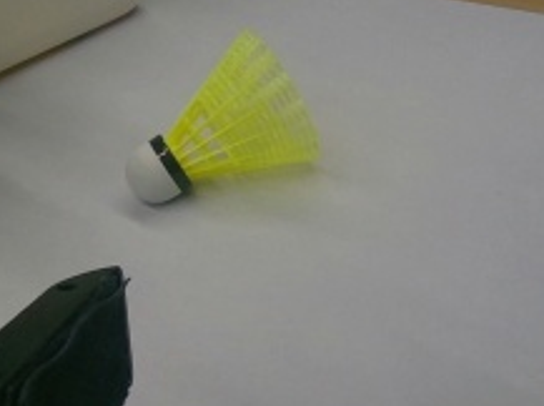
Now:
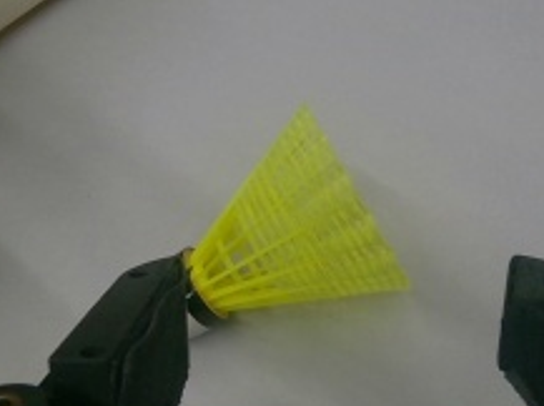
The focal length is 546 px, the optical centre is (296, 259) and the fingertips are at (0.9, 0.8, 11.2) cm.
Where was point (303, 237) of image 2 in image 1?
[255, 116]
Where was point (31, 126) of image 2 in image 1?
[31, 117]
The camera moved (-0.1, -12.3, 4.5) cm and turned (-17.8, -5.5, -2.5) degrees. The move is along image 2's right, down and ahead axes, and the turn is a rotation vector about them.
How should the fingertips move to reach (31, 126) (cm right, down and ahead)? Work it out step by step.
Same point in image 1: (31, 117)
Lens distortion: small
Without the rotation = (31, 117) rotated by (17.8, 5.5, 2.5) degrees = (71, -88)
Parallax in y = -88 - 126 = -214 px
Pixels from centre = -88 - 259 = -347 px
Depth = (focal length * move down - pixels from centre * move ahead) / parallax = (546 * (-12.3) - (-347) * 4.5) / (-214) = (-6715.8 - (-1561.5)) / (-214) = -5154.3 / (-214) = 24.1 cm
Right of the camera = (x - centre x) * depth / focal length = (31 - 296) * 24.1 / 546 = -11.7 cm
Down from the camera = (y - centre y) * depth / focal length = (126 - 259) * 24.1 / 546 = -5.9 cm
From the fingertips = (right, down, depth) - fingertips = (-11.7, -5.9, 24.1) - (0.9, 0.8, 11.2) = (-12.6, -6.7, 12.9) cm
Between the fingers? no
